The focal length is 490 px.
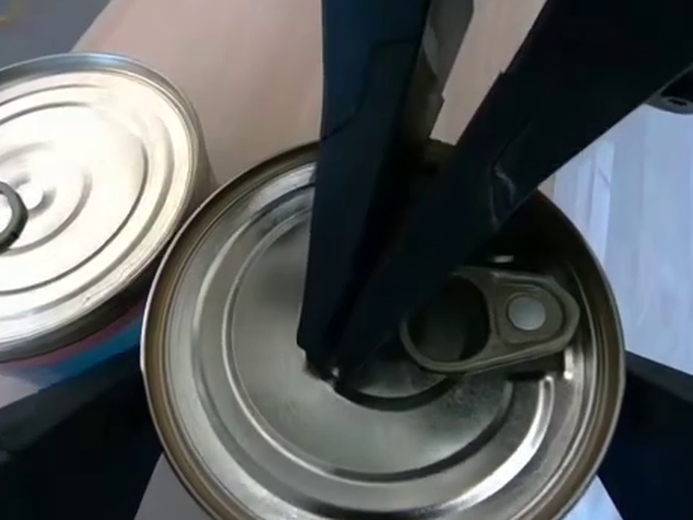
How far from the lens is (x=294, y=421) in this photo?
85 mm

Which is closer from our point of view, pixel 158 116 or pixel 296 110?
pixel 158 116

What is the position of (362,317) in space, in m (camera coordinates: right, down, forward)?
(0.003, 0.011, 0.090)

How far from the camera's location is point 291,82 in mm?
192

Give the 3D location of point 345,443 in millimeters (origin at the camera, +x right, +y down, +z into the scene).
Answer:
(0, 32, 84)

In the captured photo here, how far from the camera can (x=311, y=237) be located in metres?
0.092

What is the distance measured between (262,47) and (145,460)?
0.558ft

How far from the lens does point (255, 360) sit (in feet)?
0.294

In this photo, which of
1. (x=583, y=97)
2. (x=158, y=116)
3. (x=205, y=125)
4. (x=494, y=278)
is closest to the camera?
(x=583, y=97)

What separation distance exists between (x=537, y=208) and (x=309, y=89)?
12.4cm

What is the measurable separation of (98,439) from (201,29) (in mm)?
189

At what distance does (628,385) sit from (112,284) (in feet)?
0.347

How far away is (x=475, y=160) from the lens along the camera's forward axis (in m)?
0.079

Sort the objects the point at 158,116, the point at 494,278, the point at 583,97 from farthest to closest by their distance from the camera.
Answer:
the point at 158,116 → the point at 494,278 → the point at 583,97

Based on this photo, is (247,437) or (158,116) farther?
(158,116)

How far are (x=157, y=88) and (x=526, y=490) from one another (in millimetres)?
126

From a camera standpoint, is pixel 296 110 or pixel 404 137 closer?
pixel 404 137

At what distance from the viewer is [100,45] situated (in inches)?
8.21

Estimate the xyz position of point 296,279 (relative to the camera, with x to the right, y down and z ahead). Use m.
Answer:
(-0.010, 0.004, 0.096)

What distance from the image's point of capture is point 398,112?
0.271 ft

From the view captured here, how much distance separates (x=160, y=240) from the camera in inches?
4.40

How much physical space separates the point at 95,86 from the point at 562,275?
0.417ft

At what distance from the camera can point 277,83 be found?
0.192 m
